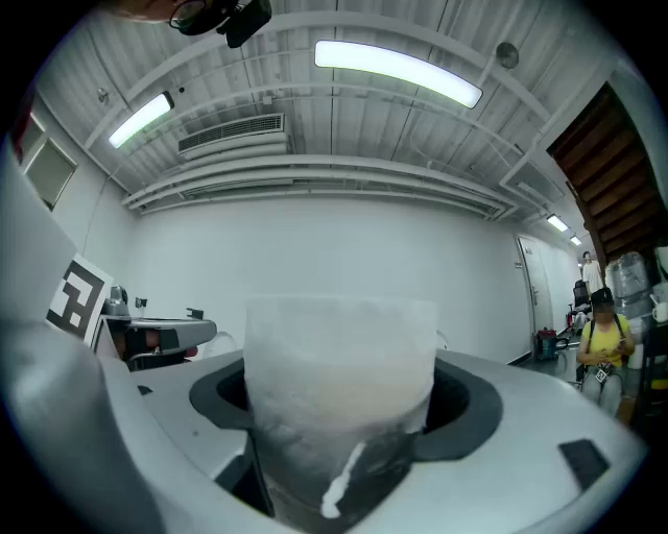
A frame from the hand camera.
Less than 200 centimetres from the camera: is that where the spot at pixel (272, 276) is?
yes
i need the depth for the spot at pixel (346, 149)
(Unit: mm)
around 1598 millimetres
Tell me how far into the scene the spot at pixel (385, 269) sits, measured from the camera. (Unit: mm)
around 1638 millimetres
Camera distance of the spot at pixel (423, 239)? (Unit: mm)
around 1772 millimetres
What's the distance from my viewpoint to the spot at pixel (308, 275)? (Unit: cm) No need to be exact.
around 158 centimetres
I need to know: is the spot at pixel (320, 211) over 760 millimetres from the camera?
yes
